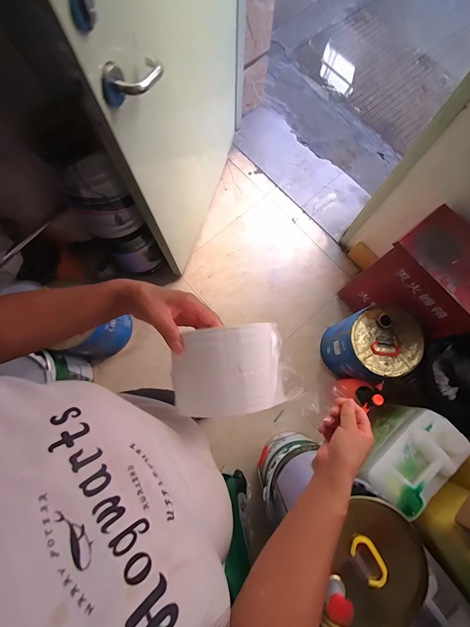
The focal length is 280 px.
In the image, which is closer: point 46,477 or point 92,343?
point 46,477

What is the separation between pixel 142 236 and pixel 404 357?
1011 millimetres

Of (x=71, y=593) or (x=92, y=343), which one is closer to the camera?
(x=71, y=593)

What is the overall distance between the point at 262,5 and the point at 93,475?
1.635 meters

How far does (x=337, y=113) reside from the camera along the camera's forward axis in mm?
1704

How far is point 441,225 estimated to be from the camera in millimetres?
817

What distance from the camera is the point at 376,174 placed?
5.272ft

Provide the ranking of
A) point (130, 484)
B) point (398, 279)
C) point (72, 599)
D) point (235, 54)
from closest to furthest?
point (72, 599)
point (130, 484)
point (398, 279)
point (235, 54)

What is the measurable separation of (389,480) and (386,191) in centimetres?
92.2

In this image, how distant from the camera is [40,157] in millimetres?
759

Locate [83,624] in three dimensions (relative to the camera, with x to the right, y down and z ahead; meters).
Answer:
(-0.080, 0.165, 0.151)

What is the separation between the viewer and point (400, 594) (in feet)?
1.846

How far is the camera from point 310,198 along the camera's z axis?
1410 mm

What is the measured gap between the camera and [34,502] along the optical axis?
0.580 feet

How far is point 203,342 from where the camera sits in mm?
313

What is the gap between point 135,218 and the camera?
947mm

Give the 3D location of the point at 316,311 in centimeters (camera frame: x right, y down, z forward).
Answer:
(37.0, -0.8, 129.4)

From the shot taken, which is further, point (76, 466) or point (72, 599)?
point (76, 466)

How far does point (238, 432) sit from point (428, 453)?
0.654 m

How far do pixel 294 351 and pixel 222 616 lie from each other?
108.9 cm

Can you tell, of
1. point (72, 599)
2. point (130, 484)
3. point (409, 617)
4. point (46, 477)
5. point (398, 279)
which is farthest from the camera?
point (398, 279)

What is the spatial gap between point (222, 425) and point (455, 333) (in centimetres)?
88.9

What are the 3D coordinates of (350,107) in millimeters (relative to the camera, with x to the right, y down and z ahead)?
(708, -1259, 1734)
